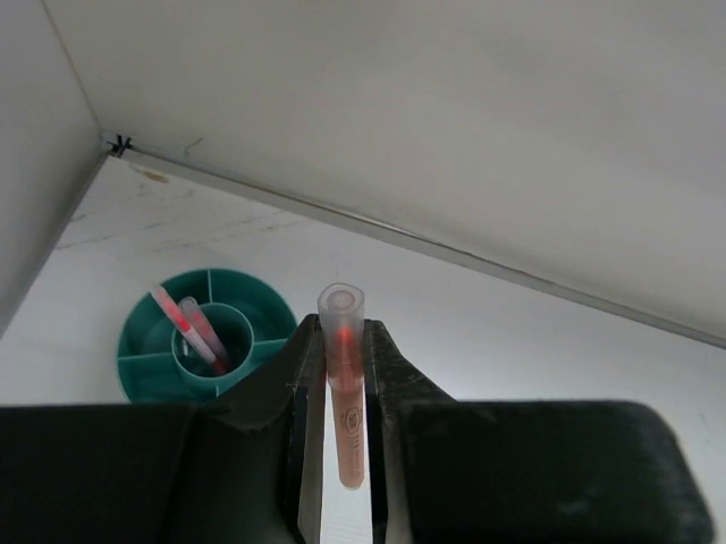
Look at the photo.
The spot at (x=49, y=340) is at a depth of 420 mm.
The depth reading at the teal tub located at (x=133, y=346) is 376 mm.
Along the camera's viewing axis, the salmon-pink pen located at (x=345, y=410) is 155 mm out.
